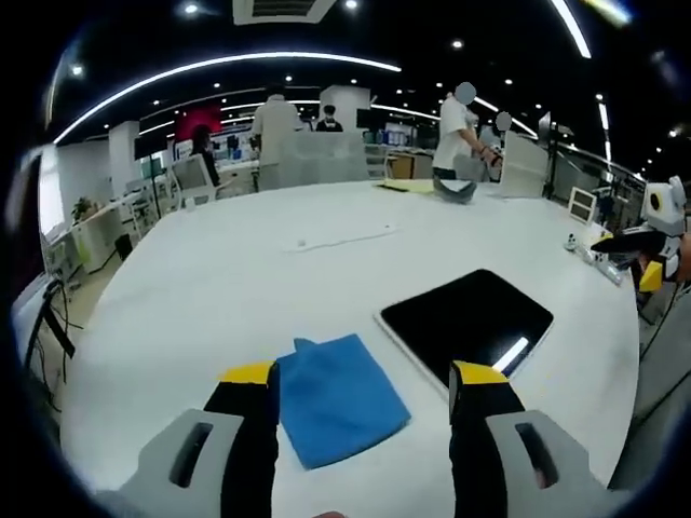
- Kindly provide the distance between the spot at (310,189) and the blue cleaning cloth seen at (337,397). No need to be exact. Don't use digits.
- eighty-three centimetres
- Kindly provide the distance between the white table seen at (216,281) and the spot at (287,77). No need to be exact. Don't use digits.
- five hundred seventy-three centimetres
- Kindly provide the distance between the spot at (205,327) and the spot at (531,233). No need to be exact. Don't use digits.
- eighty-one centimetres
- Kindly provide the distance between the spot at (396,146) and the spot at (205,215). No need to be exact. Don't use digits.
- five hundred sixty-eight centimetres
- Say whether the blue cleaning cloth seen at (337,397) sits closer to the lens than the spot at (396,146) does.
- yes
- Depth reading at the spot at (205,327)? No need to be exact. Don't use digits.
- twenty-three centimetres
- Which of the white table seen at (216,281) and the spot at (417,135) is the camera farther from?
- the spot at (417,135)
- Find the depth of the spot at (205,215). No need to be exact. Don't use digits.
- sixty-three centimetres
